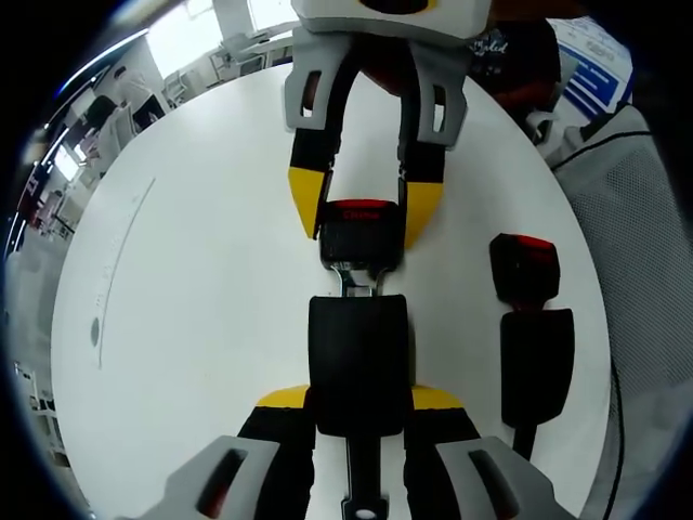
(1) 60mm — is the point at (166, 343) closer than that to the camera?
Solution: no
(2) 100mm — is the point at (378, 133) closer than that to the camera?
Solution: no
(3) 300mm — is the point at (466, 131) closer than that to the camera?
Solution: yes
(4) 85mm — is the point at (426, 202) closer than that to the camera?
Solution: no
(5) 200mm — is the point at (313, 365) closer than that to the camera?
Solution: yes
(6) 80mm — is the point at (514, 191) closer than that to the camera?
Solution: no
